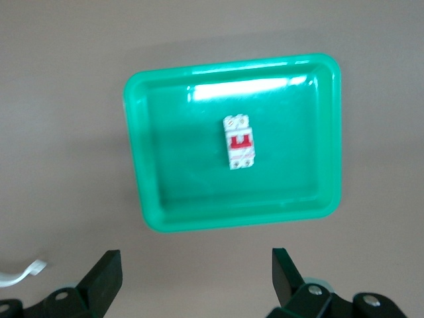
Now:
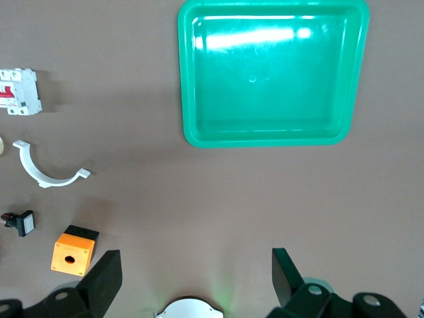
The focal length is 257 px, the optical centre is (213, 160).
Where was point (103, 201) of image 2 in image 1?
hidden
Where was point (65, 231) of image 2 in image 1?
out of view
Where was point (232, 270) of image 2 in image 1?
out of view
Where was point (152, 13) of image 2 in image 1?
[100, 90]
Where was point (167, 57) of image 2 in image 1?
[120, 134]
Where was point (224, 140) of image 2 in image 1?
[192, 221]
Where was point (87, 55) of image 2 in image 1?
[34, 138]
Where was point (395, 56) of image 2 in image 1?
[381, 111]
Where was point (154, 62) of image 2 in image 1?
[106, 140]
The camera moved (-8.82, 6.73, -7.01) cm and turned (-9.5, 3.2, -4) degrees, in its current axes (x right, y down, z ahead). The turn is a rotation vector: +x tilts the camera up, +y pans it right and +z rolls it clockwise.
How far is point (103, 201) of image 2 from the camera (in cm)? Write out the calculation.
Match in image 1: hidden, so can't triangulate
Depth by eye ≈ 58.0 cm
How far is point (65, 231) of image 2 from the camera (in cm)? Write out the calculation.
Match in image 1: out of view, so can't triangulate
Depth by eye ≈ 58.2 cm
